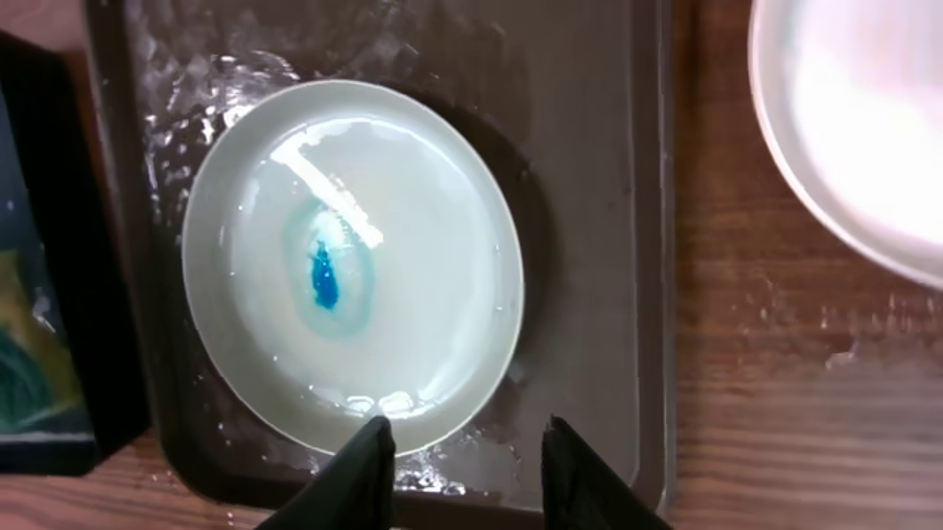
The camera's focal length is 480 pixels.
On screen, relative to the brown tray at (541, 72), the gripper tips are lower.
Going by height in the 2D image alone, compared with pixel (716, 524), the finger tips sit higher.
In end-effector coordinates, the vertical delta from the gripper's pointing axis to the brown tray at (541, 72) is 60 millimetres up.
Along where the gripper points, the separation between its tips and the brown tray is 156 millimetres.
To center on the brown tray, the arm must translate right.
